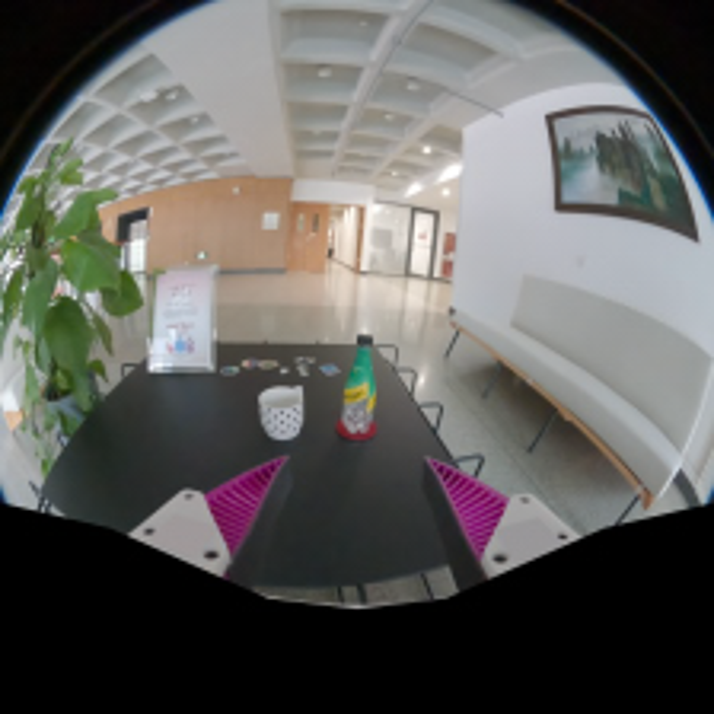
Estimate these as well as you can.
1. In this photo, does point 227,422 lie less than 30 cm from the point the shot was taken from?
No
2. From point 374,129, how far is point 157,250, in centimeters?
679.5 cm
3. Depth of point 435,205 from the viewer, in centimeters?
682.9 cm
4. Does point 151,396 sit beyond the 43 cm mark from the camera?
Yes
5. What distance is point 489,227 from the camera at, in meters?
2.731 m
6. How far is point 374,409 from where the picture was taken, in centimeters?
68.6 cm
